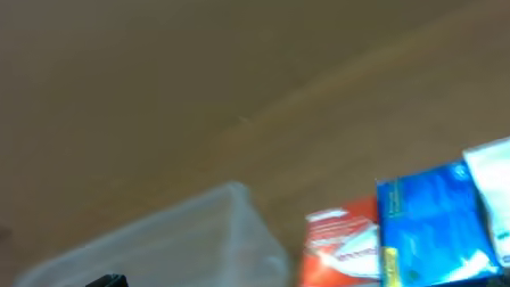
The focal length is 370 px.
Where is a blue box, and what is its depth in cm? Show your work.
Pixel: (438, 257)
Opposite edges: (382, 252), (483, 224)
Size in pixels = sqrt((483 - 382)^2 + (252 - 224)^2) = 105 px
Real size ≈ 7.5 cm
Depth = focal length * real size / size in pixels = 370 * 7.5 / 105 = 26.4 cm
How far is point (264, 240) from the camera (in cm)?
36.1
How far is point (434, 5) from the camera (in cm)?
57.2
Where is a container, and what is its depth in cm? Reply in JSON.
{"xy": [198, 256], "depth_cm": 40.7}
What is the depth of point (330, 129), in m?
0.500
